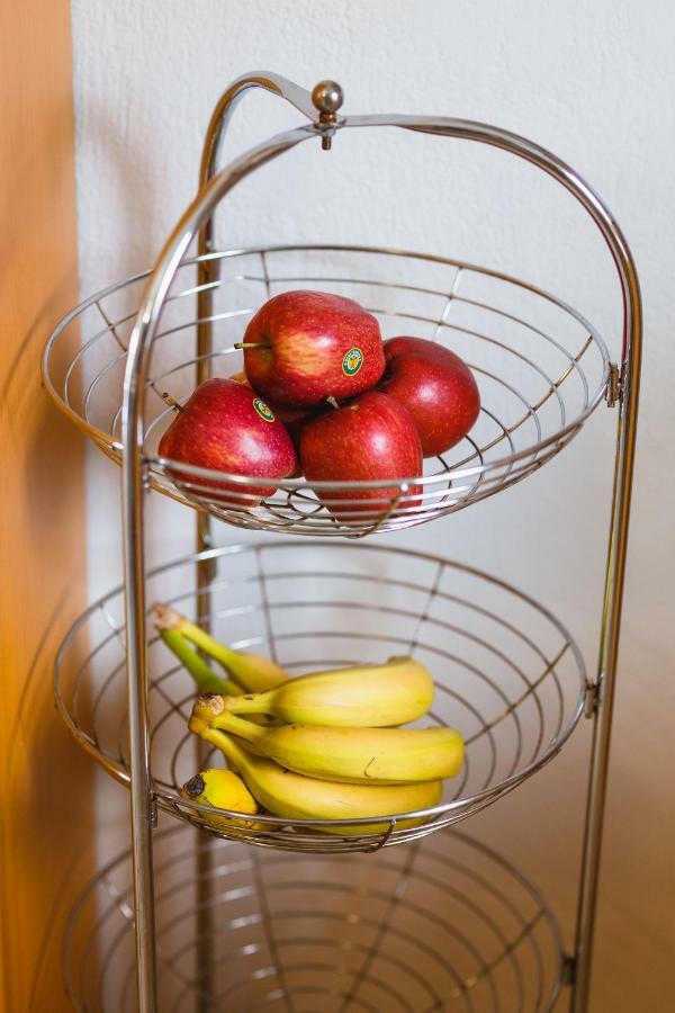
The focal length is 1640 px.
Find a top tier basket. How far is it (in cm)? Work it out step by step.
Location: (395, 286)
Edge pixels: (48, 344), (624, 344)
Apparent span = 624 - 48 = 576 px
Actual span ≈ 34.1 cm
Distance = focal length · actual span / apparent span = 1640 · 34.1 / 576 = 97.1 cm
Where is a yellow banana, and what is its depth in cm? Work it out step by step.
Location: (343, 747)
Edge pixels: (195, 718), (460, 765)
Apparent span = √((460 - 195)² + (765 - 718)²) = 269 px
Actual span ≈ 14.1 cm
Distance = focal length · actual span / apparent span = 1640 · 14.1 / 269 = 86.0 cm
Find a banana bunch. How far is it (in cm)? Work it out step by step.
Location: (322, 737)
Edge pixels: (196, 701), (455, 773)
Apparent span = √((455 - 196)² + (773 - 701)²) = 269 px
Actual span ≈ 14.2 cm
Distance = focal length · actual span / apparent span = 1640 · 14.2 / 269 = 86.6 cm
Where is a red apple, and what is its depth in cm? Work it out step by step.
Location: (312, 349)
Edge pixels: (244, 351), (381, 347)
Apparent span = √((381 - 244)² + (351 - 347)²) = 137 px
Actual span ≈ 6.7 cm
Distance = focal length · actual span / apparent span = 1640 · 6.7 / 137 = 80.2 cm
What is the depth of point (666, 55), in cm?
91.0
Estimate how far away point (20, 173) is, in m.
0.885
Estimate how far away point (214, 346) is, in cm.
100.0
